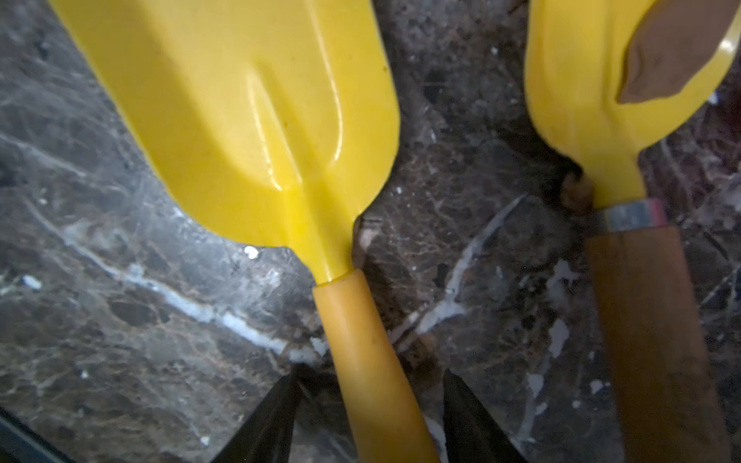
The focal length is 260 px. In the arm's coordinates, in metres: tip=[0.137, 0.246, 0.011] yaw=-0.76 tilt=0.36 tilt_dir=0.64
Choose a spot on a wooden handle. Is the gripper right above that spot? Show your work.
Wooden handle: at (670, 413)
Where the gripper would land: (368, 386)
Offset right in the picture ≈ 0.080 m
Offset up in the picture ≈ 0.009 m, after correcting for the viewing angle (in raw pixels, the point is below the landing spot)
Picture right, in the arm's axes = (cos(yaw), sin(yaw)) = (cos(-0.76), sin(-0.76)) = (0.725, -0.689)
Picture up, in the arm's axes = (-sin(yaw), cos(yaw)) = (0.689, 0.725)
Move = offset right * picture right + offset up * picture up = 0.080 * (0.725, -0.689) + 0.009 * (0.689, 0.725) = (0.064, -0.049) m
Target = tip + move = (0.137, 0.246) + (0.064, -0.049) = (0.201, 0.197) m
Length of the move = sqrt(0.064^2 + (-0.049)^2) = 0.081 m
Lined up (within 0.02 m)? 0.081 >= 0.02, so no
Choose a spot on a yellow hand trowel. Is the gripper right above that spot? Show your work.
Yellow hand trowel: at (251, 89)
Where the gripper would land: (368, 386)
Offset right in the picture ≈ -0.036 m
Offset up in the picture ≈ 0.093 m
Picture right, in the arm's axes = (cos(yaw), sin(yaw)) = (cos(-0.76), sin(-0.76)) = (0.725, -0.689)
Picture up, in the arm's axes = (-sin(yaw), cos(yaw)) = (0.689, 0.725)
Move = offset right * picture right + offset up * picture up = -0.036 * (0.725, -0.689) + 0.093 * (0.689, 0.725) = (0.038, 0.092) m
Target = tip + move = (0.137, 0.246) + (0.038, 0.092) = (0.175, 0.338) m
Length of the move = sqrt(0.038^2 + 0.092^2) = 0.100 m
Lined up (within 0.02 m)? 0.100 >= 0.02, so no
